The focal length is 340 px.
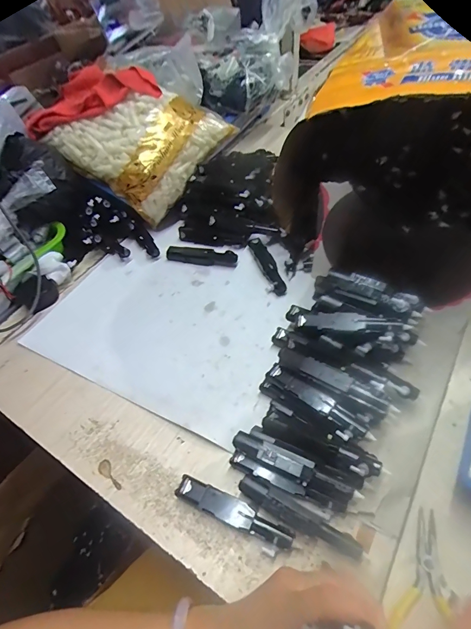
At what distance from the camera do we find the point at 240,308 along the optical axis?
1.674ft

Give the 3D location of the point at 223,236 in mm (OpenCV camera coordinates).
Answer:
(-21, -134, 589)

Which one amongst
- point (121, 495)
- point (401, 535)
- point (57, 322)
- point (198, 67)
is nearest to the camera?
point (401, 535)

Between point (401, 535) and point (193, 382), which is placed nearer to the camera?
point (401, 535)

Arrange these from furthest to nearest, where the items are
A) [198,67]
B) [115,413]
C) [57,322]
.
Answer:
[198,67]
[57,322]
[115,413]

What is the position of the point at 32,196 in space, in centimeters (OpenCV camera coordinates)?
(-29.9, -17.4, 50.7)

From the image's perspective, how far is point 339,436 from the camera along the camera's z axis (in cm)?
35.3

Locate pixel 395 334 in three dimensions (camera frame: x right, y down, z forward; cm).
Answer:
(18.2, 2.3, 39.2)

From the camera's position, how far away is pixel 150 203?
1.913ft

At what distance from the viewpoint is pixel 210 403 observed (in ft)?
1.369

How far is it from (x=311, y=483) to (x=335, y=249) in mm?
306

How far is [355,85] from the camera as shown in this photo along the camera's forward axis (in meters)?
0.403

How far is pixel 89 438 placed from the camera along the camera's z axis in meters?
0.405

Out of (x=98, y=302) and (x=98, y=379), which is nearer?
(x=98, y=379)

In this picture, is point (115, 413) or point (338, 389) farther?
point (115, 413)

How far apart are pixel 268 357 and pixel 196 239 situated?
25.4 centimetres

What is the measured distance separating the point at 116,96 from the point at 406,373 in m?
0.614

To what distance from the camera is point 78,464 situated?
0.387 meters

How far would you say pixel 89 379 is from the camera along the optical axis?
457 mm

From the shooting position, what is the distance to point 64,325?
523 millimetres

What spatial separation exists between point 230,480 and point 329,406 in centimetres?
13.3

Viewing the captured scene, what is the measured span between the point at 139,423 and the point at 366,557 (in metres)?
0.270

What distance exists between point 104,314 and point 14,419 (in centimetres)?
18.2
